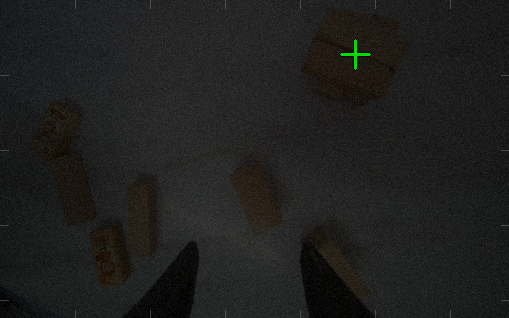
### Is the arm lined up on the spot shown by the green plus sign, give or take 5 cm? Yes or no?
no

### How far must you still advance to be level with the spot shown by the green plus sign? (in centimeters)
11.3 cm

